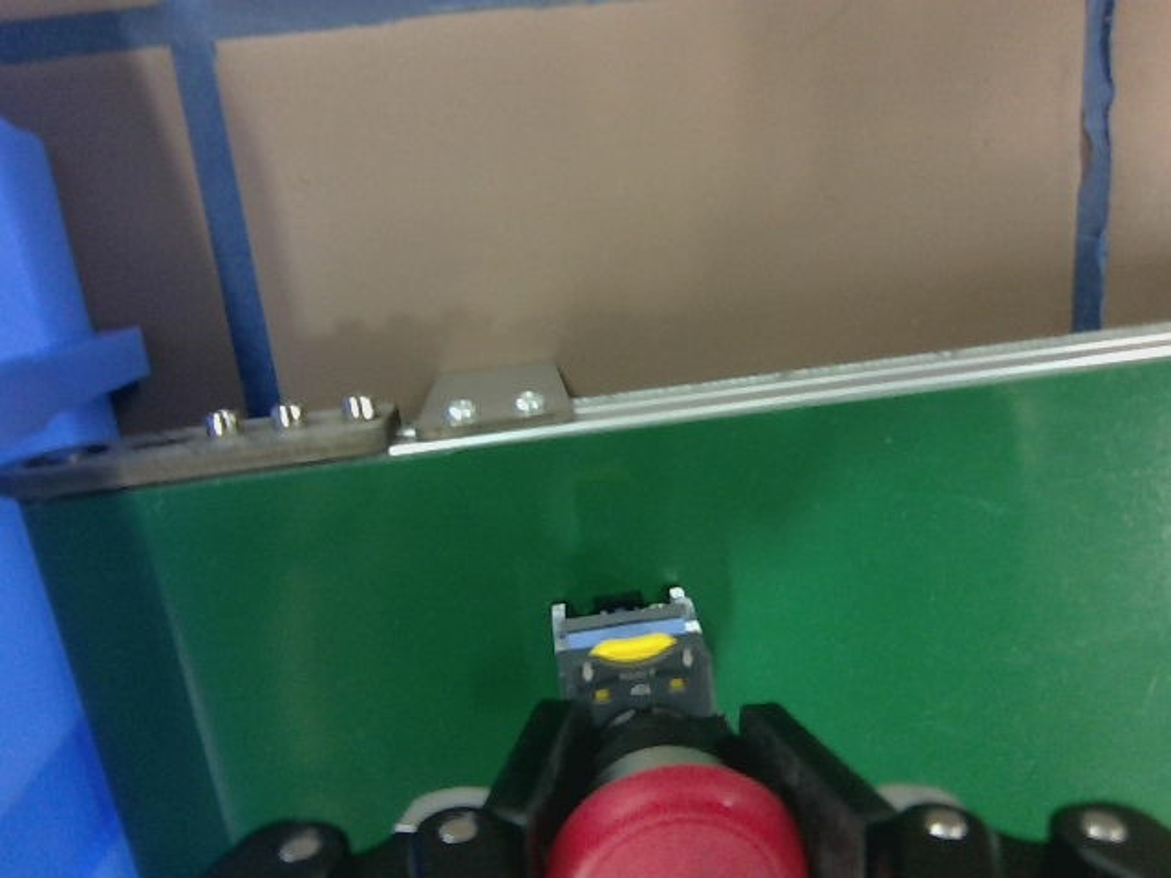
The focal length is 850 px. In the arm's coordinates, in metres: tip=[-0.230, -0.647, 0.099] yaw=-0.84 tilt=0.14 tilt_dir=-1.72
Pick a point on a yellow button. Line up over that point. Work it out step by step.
Yellow button: pixel (628, 650)
Where the gripper would land: (601, 554)
Offset right in the image ≈ -0.005 m (measured in the arm's xy plane; from this camera angle, the point appears right of the landing spot)
Offset up in the image ≈ 0.019 m (measured in the arm's xy plane; from this camera angle, the point appears below the landing spot)
Image right, in the arm's axes = (cos(yaw), sin(yaw)) = (cos(-0.84), sin(-0.84)) = (0.667, -0.745)
Image up, in the arm's axes = (-sin(yaw), cos(yaw)) = (0.745, 0.667)
Move = offset right × image right + offset up × image up = -0.005 × (0.667, -0.745) + 0.019 × (0.745, 0.667) = (0.011, 0.016) m
Goal = tip + move = (-0.230, -0.647) + (0.011, 0.016) = (-0.219, -0.631) m
Distance to move = √(0.011² + 0.016²) = 0.019 m
Lined up before moving (within 0.02 m)? 0.019 < 0.02, so yes
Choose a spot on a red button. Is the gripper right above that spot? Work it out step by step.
Red button: pixel (677, 822)
Where the gripper would land: (601, 554)
Offset right in the image ≈ -0.004 m
Offset up in the image ≈ 0.017 m (measured in the arm's xy plane; from this camera angle, the point appears below the landing spot)
Image right, in the arm's axes = (cos(yaw), sin(yaw)) = (cos(-0.84), sin(-0.84)) = (0.667, -0.745)
Image up, in the arm's axes = (-sin(yaw), cos(yaw)) = (0.745, 0.667)
Move = offset right × image right + offset up × image up = -0.004 × (0.667, -0.745) + 0.017 × (0.745, 0.667) = (0.010, 0.014) m
Goal = tip + move = (-0.230, -0.647) + (0.010, 0.014) = (-0.220, -0.633) m
Distance to move = √(0.010² + 0.014²) = 0.017 m
Lined up (within 0.02 m)? 0.017 < 0.02, so yes
